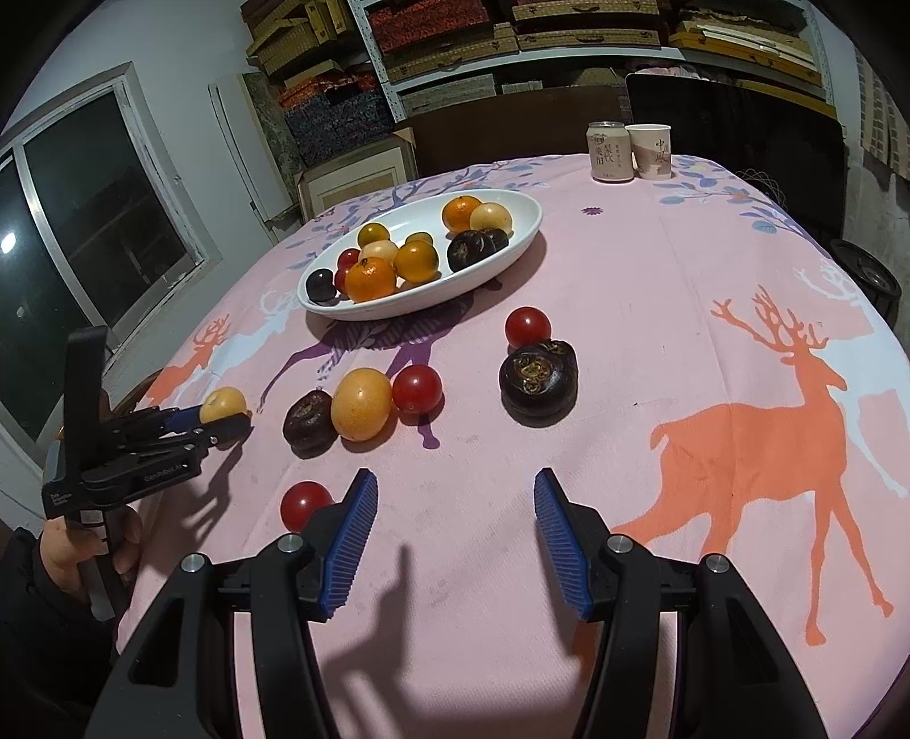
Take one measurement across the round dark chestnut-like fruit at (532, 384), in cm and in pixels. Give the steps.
True size ≈ 4.1 cm
Edge pixels: (501, 390), (577, 376)
Size in the image = √((577 - 501)² + (390 - 376)²) = 77 px
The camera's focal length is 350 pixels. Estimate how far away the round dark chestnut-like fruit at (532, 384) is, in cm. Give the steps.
Depth = focal length × true size / size in the image = 350 × 4.1 / 77 = 18.6 cm
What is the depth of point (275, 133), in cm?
122.7
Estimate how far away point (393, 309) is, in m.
0.253
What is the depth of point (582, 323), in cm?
22.4
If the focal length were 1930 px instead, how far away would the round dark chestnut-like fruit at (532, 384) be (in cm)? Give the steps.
Depth = focal length × true size / size in the image = 1930 × 4.1 / 77 = 102.8 cm
